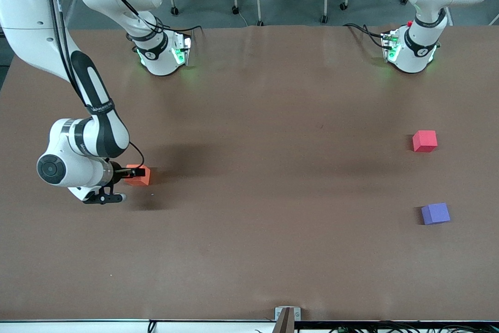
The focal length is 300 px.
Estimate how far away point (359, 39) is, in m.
1.34
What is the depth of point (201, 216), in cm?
108.2
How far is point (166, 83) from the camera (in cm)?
128.8
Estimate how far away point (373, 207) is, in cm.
107.6
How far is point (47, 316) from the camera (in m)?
0.97
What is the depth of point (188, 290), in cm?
99.5
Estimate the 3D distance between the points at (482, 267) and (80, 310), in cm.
131.0
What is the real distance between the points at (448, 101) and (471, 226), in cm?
50.0
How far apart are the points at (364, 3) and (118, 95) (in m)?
2.08
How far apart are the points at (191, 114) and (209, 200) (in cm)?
37.1
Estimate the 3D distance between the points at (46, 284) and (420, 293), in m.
1.22
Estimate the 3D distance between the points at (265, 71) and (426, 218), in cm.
84.6
